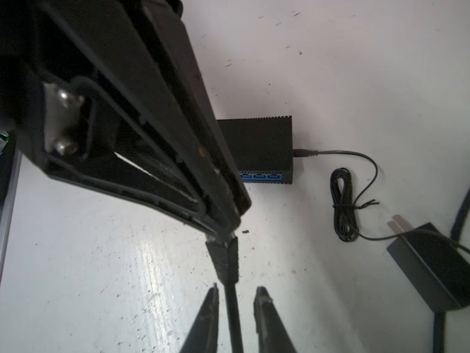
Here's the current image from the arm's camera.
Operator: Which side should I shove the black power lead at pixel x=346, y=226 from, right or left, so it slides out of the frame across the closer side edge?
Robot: left
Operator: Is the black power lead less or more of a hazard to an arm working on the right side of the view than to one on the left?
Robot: more
